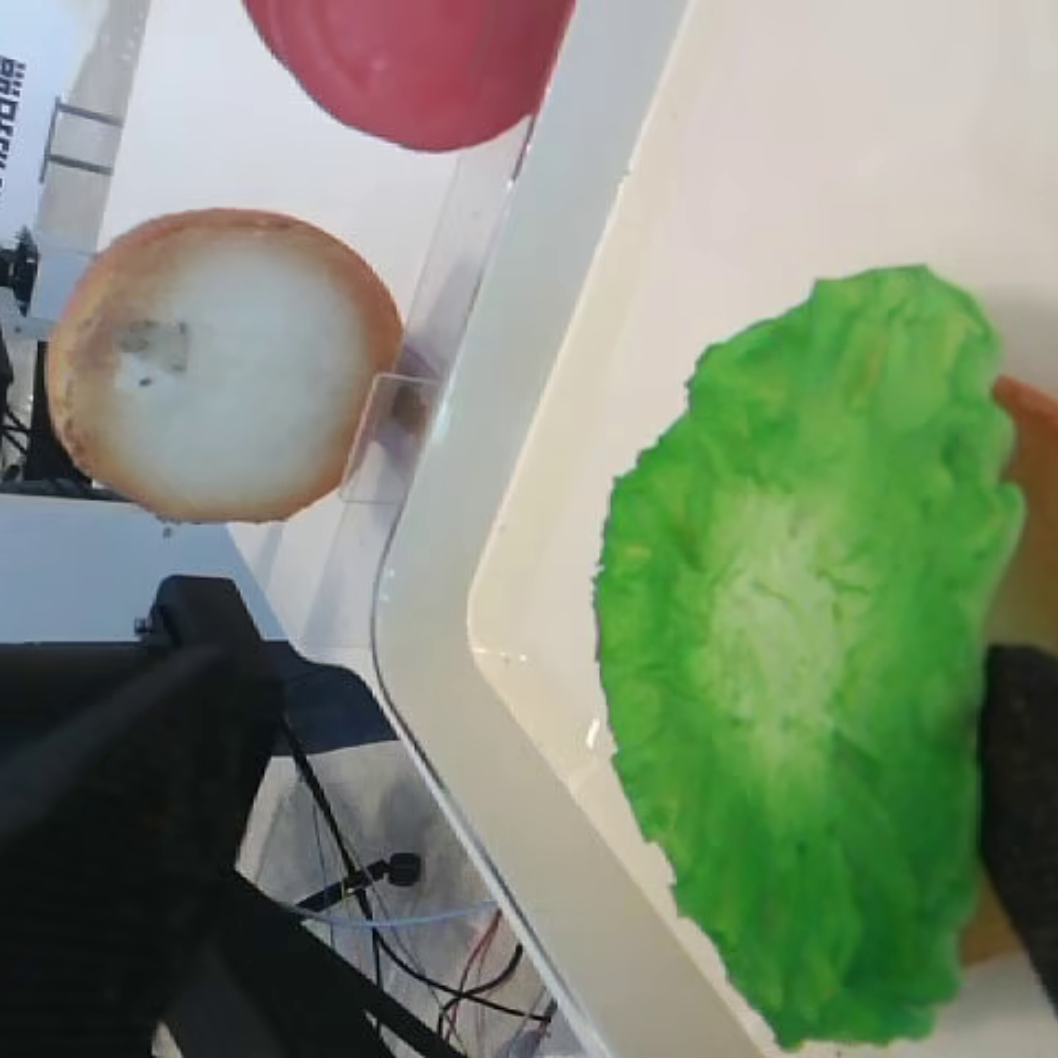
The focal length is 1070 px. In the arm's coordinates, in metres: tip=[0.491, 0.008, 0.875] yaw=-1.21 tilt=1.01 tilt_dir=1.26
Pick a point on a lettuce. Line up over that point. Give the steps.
Lettuce: at (805, 640)
Going straight down, the gripper lands at: (730, 714)
Offset right in the picture ≈ 0.011 m
Offset up in the picture ≈ 0.010 m
Picture right, in the arm's axes = (cos(yaw), sin(yaw)) = (cos(-1.21), sin(-1.21)) = (0.353, -0.936)
Picture up, in the arm's axes = (-sin(yaw), cos(yaw)) = (0.936, 0.353)
Move = offset right × picture right + offset up × picture up = 0.011 × (0.353, -0.936) + 0.010 × (0.936, 0.353) = (0.013, -0.007) m
Target = tip + move = (0.491, 0.008) + (0.013, -0.007) = (0.504, 0.001) m
Distance to move = √(0.013² + (-0.007)²) = 0.015 m
Lined up already (within 0.02 m)? 0.015 < 0.02, so yes
